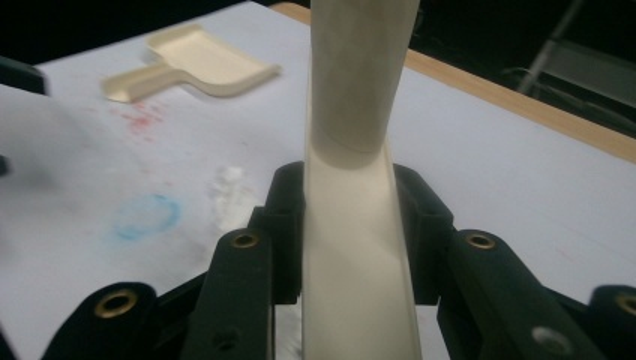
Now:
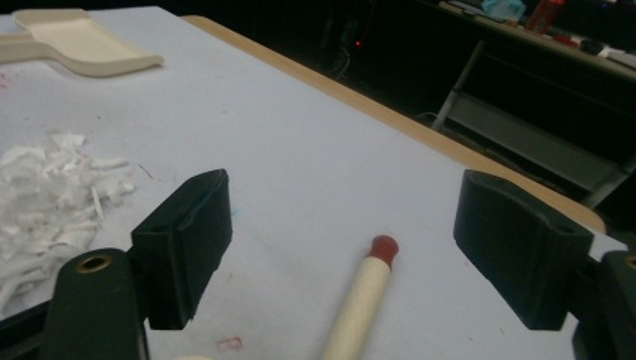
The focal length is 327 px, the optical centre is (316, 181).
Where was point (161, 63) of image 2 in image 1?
[278, 72]
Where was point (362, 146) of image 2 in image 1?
[503, 148]
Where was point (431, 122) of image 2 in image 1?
[519, 79]
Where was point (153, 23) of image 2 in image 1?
[253, 21]
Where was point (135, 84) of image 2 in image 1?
[263, 100]
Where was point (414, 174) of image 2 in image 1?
[571, 179]
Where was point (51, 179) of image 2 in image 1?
hidden
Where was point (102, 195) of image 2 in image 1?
hidden
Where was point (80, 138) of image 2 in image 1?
[239, 171]
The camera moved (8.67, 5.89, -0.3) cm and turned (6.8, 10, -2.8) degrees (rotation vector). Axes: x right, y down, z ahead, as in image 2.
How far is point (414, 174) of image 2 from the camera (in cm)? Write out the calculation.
Same point in image 1: (571, 179)
Lens distortion: small
Without the rotation = (571, 179) rotated by (-6.8, -10, 2.8) degrees = (490, 226)
Shift in x = 490 - 414 = 76 px
Pixels from centre = 490 - 316 = 174 px
Depth = (focal length * move right - pixels from centre * move ahead) / shift = (327 * 8.67 - 174 * (-0.3)) / 76 = (2835.09 - (-52.2)) / 76 = 2887.29 / 76 = 38.0 cm
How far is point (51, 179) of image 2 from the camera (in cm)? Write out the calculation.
Same point in image 1: hidden, so can't triangulate
Estimated depth ≈ 20.9 cm
